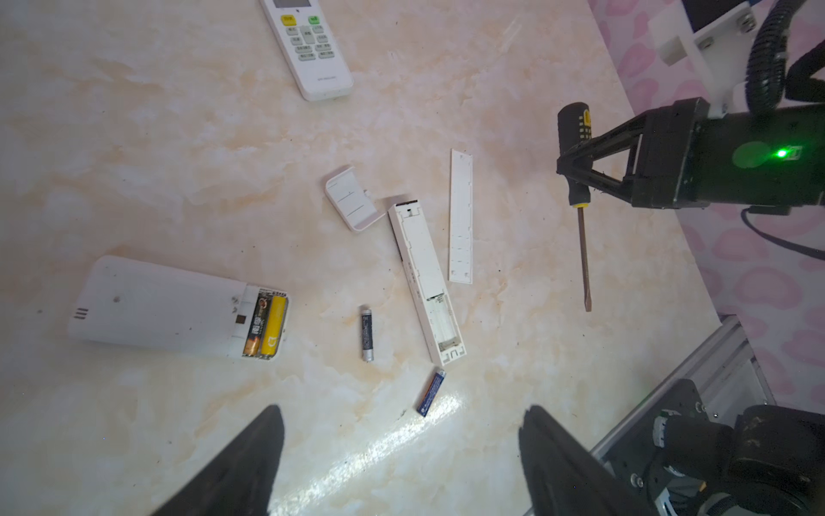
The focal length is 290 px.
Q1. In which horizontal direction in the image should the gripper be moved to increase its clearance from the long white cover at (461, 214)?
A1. left

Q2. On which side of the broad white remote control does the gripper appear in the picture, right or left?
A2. right

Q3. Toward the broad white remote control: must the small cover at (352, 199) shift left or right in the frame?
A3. left

